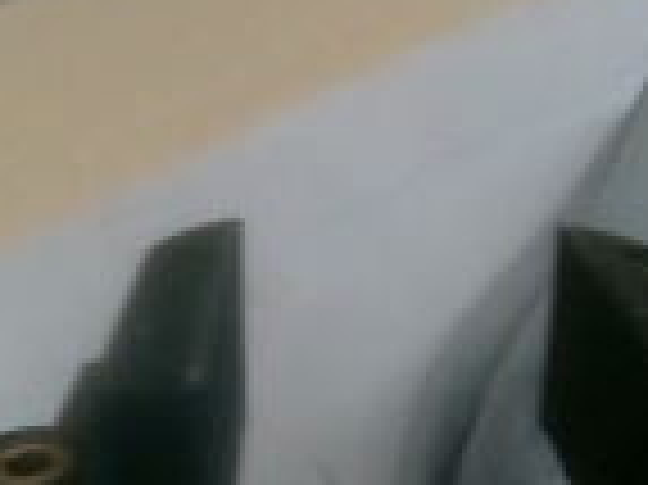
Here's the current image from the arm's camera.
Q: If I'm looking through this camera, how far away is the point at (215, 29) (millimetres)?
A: That's 211 mm.
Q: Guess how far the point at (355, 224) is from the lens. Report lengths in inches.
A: That's 6.3 in.
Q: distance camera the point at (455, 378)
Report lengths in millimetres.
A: I'd estimate 138 mm.
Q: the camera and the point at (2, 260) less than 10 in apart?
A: yes
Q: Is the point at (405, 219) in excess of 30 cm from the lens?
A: no
